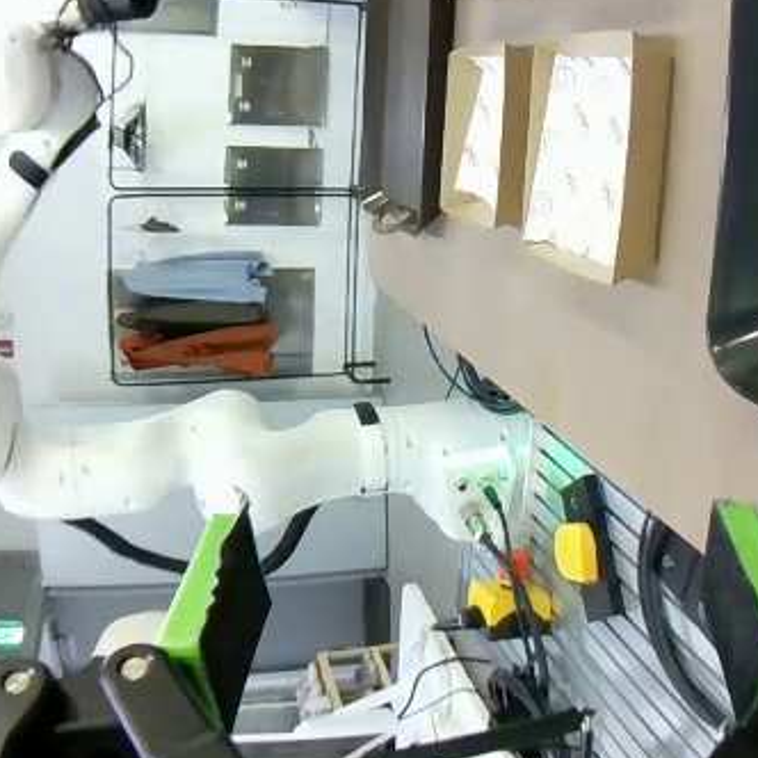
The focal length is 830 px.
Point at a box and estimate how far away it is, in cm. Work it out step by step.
Pixel: (601, 122)
Endpoints: (586, 278), (605, 32)
Size in pixels = √((605 - 586)² + (278 - 32)²) = 247 px
True size ≈ 14.9 cm
Distance from the camera = focal length × true size / size in pixels = 830 × 14.9 / 247 = 50.1 cm
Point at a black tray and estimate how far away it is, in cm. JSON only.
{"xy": [402, 53], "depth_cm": 94.7}
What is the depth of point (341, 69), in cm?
406.8
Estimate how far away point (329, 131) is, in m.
4.107
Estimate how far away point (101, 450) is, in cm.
86.0
